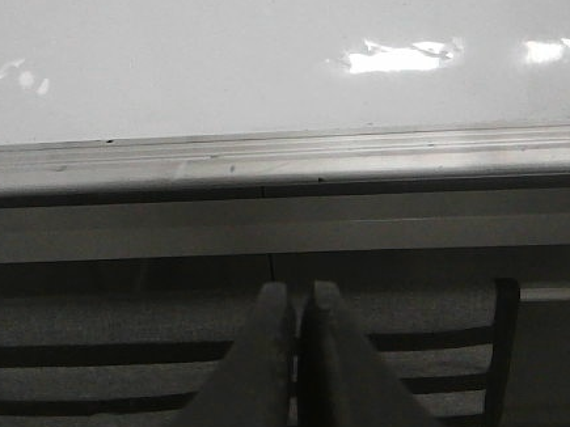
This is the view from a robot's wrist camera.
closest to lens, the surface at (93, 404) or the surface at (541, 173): The surface at (541, 173).
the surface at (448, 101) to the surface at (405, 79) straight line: 1.9 centimetres.
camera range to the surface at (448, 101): 24.6 centimetres.
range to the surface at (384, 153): 24.8 centimetres.
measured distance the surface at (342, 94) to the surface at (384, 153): 2.8 centimetres.
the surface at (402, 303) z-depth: 34.5 centimetres.
